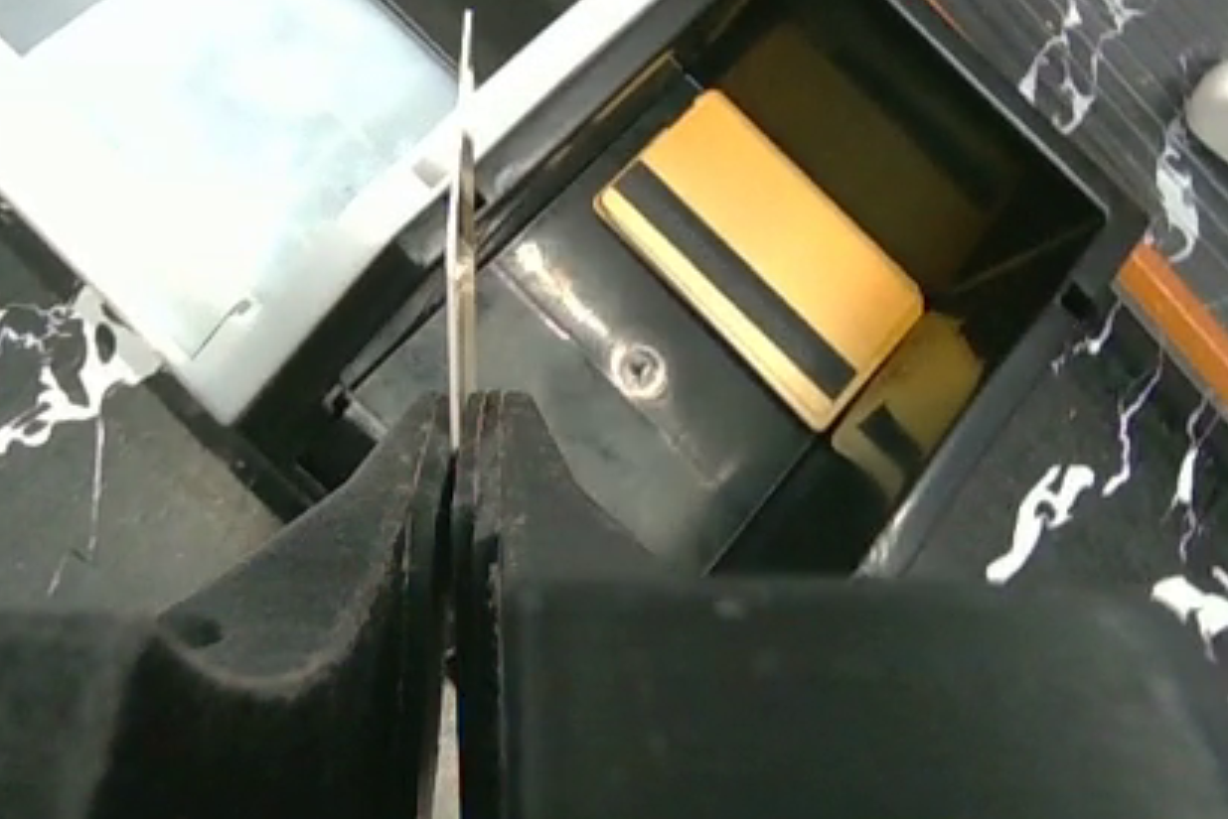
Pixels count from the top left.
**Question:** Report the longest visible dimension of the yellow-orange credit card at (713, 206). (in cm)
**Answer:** Roughly 8.9 centimeters at its longest.

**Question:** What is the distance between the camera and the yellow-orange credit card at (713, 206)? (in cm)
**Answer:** Close to 32.8 centimeters.

